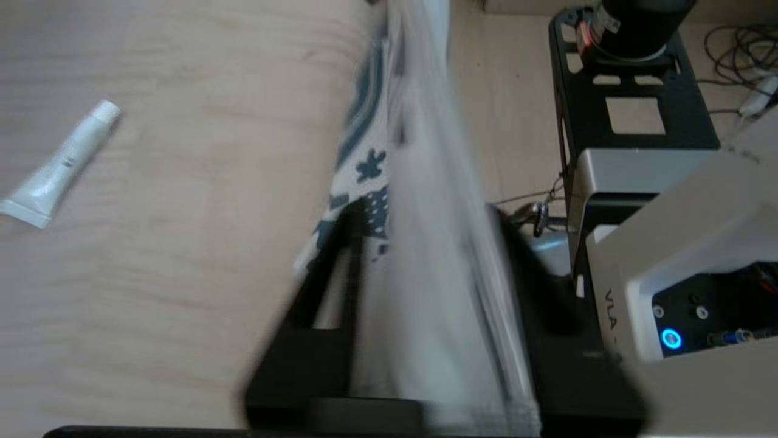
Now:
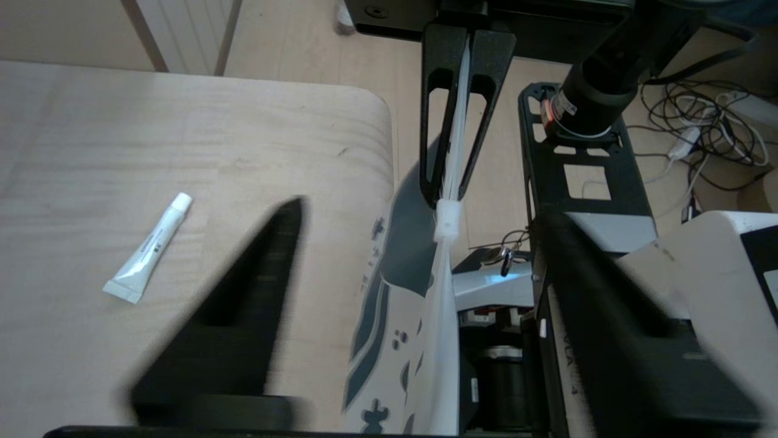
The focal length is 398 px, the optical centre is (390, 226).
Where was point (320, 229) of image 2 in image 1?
[273, 141]
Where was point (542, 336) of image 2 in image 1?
[579, 295]
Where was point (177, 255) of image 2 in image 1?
[98, 174]
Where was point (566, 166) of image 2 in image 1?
[609, 100]
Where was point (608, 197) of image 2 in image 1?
[661, 131]
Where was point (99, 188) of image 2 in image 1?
[18, 104]
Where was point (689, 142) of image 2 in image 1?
[766, 94]
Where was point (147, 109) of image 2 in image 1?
[83, 18]
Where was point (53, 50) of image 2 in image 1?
out of view
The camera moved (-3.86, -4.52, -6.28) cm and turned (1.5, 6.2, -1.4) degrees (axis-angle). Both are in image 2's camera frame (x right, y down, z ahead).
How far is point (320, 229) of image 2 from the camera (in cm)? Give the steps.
Same point in image 1: (273, 141)
Lens distortion: small
Without the rotation = (273, 141) rotated by (-1.5, -6.2, 1.4) degrees = (227, 145)
Shift in x = 227 - 320 = -93 px
Pixels from centre = 227 - 390 = -163 px
Depth = (focal length × move right - pixels from centre × move ahead) / shift = (398 × (-3.86) - (-163) × (-6.28)) / (-93) = (-1536.28 - 1023.64) / (-93) = -2559.92 / (-93) = 27.5 cm
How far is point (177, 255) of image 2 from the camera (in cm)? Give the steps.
Same point in image 1: (98, 174)
Lens distortion: small
Without the rotation = (98, 174) rotated by (-1.5, -6.2, 1.4) degrees = (28, 172)
Shift in x = 28 - 177 = -149 px
Pixels from centre = 28 - 390 = -362 px
Depth = (focal length × move right - pixels from centre × move ahead) / shift = (398 × (-3.86) - (-362) × (-6.28)) / (-149) = (-1536.28 - 2273.36) / (-149) = -3809.64 / (-149) = 25.6 cm
